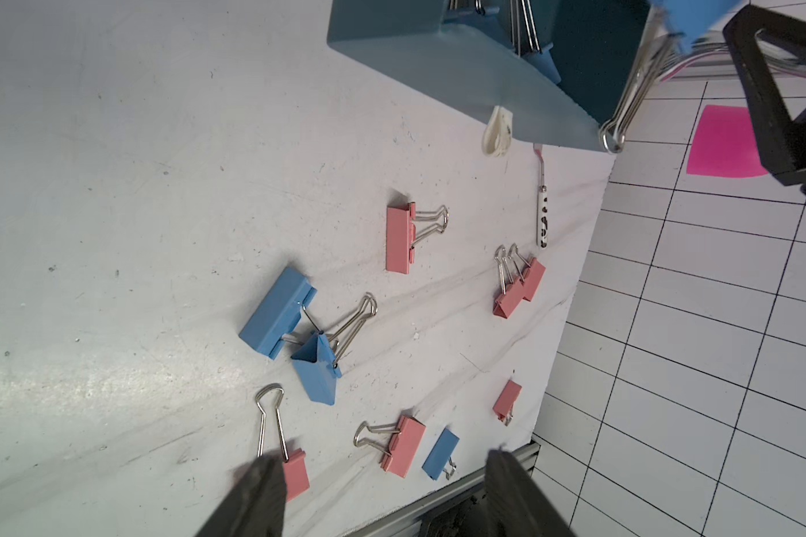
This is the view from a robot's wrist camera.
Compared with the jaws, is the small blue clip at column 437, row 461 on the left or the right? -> Right.
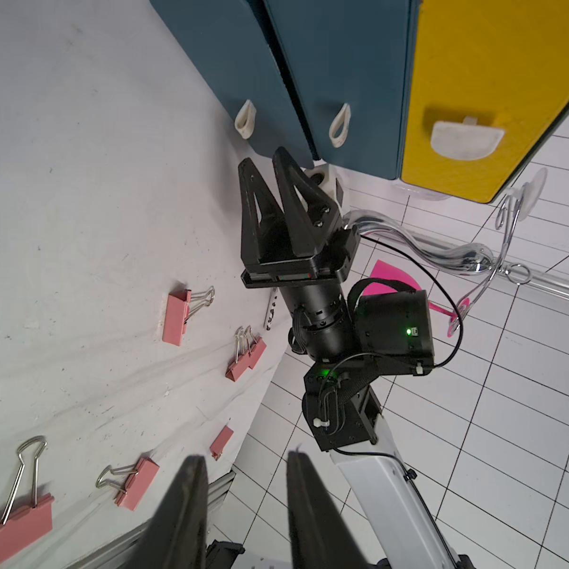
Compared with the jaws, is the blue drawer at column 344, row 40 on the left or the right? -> Right.
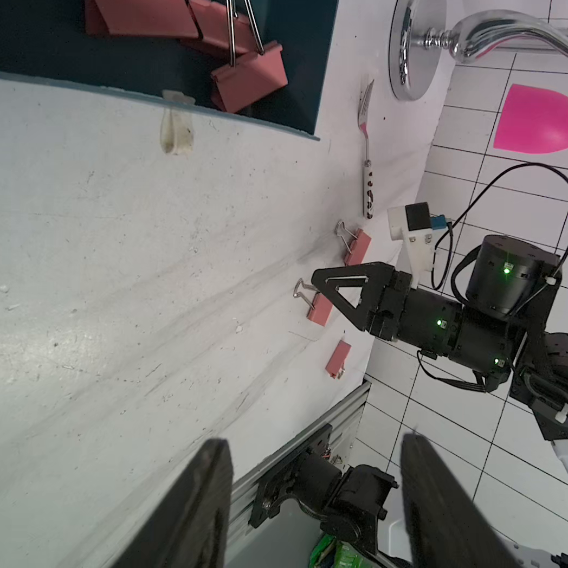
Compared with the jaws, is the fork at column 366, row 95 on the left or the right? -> Right.
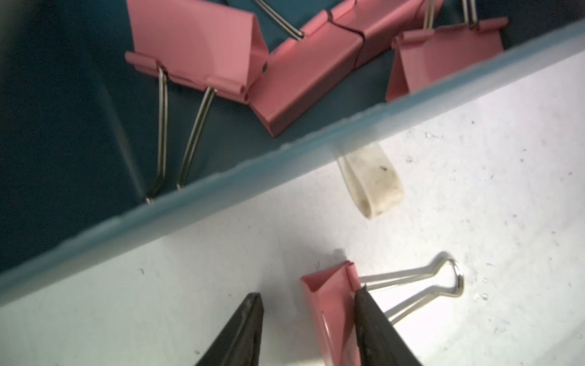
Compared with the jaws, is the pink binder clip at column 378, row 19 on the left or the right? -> Right.
